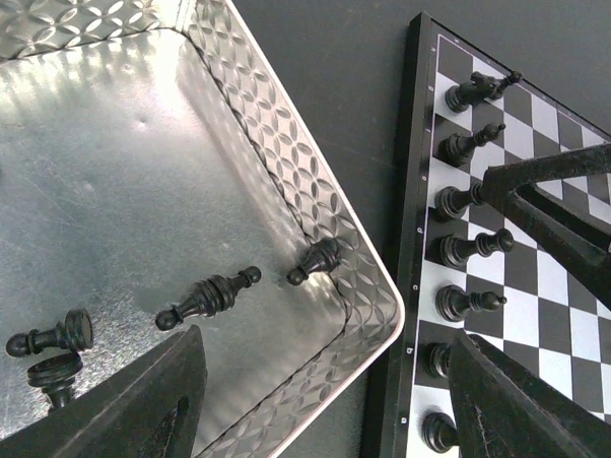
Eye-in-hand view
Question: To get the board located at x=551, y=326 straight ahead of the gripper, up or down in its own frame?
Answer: down

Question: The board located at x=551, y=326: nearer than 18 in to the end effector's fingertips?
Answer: yes

